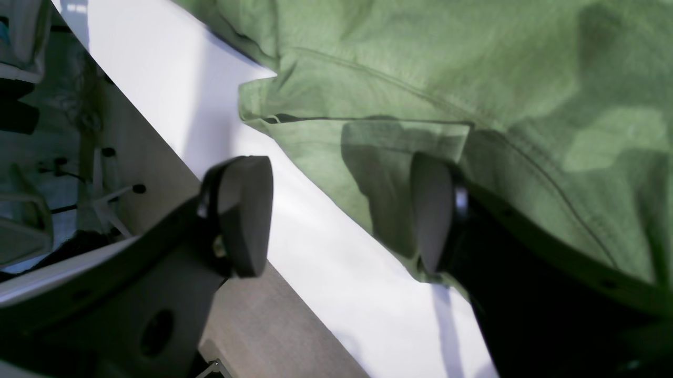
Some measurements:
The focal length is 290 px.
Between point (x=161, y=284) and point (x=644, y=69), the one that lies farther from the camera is point (x=644, y=69).
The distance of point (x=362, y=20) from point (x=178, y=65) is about 17.5 cm.
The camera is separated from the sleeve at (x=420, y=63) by 15.3 cm.
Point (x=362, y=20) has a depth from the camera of 16.2 cm.
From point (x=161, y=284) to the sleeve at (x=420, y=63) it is 15.1 cm.
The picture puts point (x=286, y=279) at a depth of 25.3 cm.
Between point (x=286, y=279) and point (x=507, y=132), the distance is 20.1 cm.
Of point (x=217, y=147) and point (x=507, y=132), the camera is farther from point (x=217, y=147).
